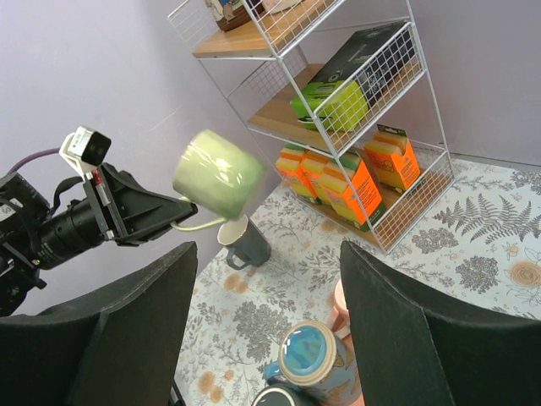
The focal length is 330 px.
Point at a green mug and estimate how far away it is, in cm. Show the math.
Location: (218, 177)
Endpoints: (176, 169), (244, 210)
Size in pixels = sqrt((244 - 176)^2 + (210 - 169)^2) = 79 px
Actual size: about 9.0 cm
Distance = focal length * actual size / size in pixels = 330 * 9.0 / 79 = 37.6 cm
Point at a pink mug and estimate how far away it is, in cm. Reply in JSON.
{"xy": [339, 317], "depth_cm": 50.8}
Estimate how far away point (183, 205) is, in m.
0.399
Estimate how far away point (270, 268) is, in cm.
74.0
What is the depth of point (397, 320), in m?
0.082
